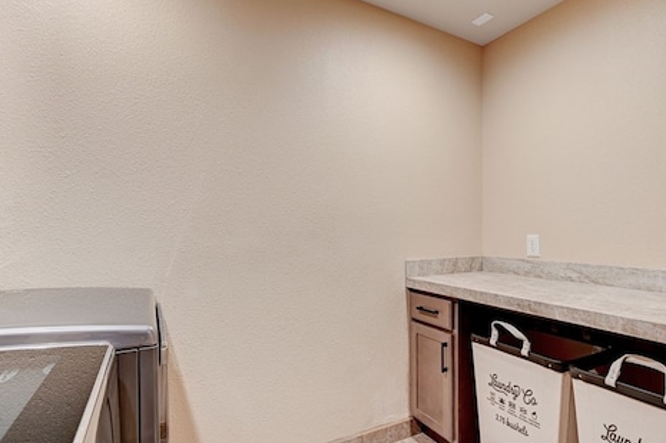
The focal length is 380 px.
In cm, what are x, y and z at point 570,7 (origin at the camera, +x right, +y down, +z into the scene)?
(122, -109, 190)

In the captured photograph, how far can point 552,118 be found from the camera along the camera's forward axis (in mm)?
1985

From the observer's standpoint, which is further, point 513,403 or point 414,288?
point 414,288

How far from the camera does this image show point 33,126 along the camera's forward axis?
1.40 m

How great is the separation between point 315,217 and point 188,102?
72cm

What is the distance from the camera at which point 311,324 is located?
1.83m

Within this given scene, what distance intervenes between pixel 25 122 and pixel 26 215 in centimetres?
31

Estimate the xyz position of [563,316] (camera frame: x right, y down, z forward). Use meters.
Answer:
(0.81, 0.33, 1.28)

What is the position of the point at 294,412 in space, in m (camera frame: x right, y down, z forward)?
(-0.17, 0.89, 1.78)

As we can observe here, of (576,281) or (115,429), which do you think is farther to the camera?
(576,281)

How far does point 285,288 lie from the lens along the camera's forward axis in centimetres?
178

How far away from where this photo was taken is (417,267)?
82.0 inches

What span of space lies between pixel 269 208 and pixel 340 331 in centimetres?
70

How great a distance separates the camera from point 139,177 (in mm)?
1535

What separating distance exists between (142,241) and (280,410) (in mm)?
951

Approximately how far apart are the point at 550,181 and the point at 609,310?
976 millimetres

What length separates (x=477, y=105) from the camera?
2388 millimetres

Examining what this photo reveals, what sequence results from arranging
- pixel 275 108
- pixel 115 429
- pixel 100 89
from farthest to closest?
pixel 275 108 → pixel 100 89 → pixel 115 429

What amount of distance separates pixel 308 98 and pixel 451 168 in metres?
0.96

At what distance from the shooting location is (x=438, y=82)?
2.24 metres

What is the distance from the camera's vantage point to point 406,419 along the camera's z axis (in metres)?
2.04

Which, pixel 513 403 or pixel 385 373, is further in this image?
pixel 385 373

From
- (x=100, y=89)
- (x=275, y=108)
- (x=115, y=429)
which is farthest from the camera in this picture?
(x=275, y=108)
